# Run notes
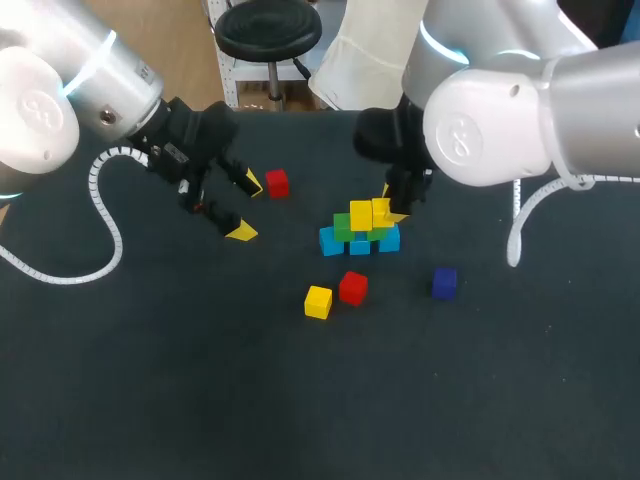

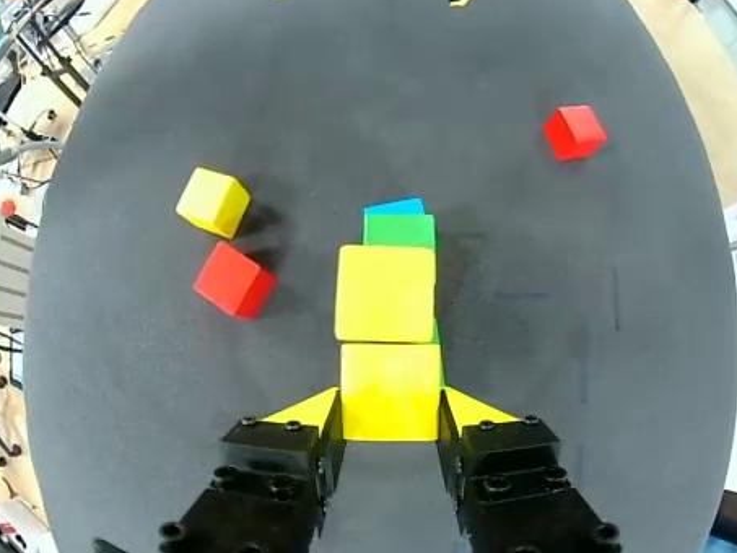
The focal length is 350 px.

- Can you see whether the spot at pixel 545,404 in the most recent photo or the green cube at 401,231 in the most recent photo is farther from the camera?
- the spot at pixel 545,404 in the most recent photo
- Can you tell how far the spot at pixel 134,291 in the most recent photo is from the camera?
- 7.9 inches
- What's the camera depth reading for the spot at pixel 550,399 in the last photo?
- 7.1 inches
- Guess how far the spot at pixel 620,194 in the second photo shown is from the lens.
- 8.1 inches
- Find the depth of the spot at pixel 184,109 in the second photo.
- 9.0 inches
